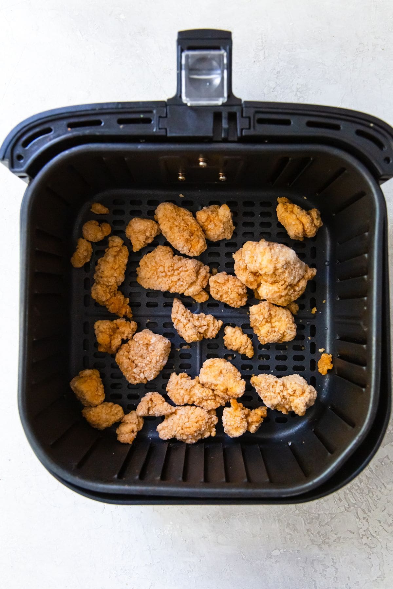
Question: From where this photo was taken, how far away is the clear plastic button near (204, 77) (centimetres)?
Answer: 32.6 cm.

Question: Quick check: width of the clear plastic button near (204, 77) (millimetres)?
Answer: 28 mm.

